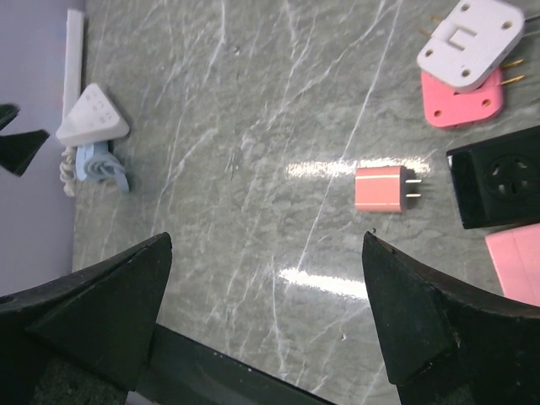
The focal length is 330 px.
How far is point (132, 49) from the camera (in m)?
0.622
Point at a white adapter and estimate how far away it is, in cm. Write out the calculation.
Location: (469, 44)
Edge pixels: (446, 18), (499, 63)
Apparent size = √((499 − 446)² + (63 − 18)²) = 70 px
Real size ≈ 5.7 cm
Depth = focal length × real size / apparent size = 330 × 5.7 / 70 = 26.9 cm
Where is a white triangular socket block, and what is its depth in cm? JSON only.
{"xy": [94, 120], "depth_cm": 61.1}
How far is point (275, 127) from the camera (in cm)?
40.9
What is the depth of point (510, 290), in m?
0.212
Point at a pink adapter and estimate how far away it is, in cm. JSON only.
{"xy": [515, 248], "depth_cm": 21.1}
